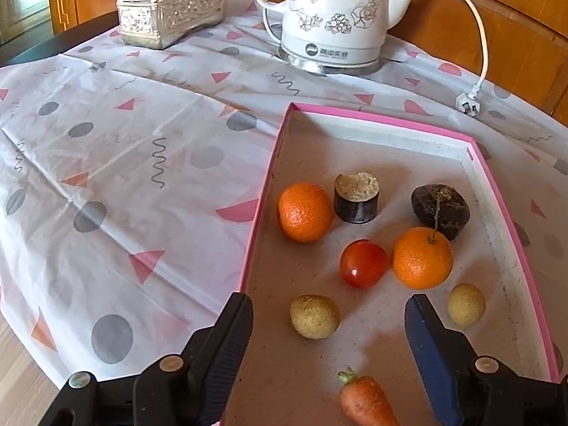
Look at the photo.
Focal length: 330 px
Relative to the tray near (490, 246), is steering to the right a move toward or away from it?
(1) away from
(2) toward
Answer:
(2)
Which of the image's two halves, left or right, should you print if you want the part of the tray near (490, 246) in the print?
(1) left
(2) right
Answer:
(2)
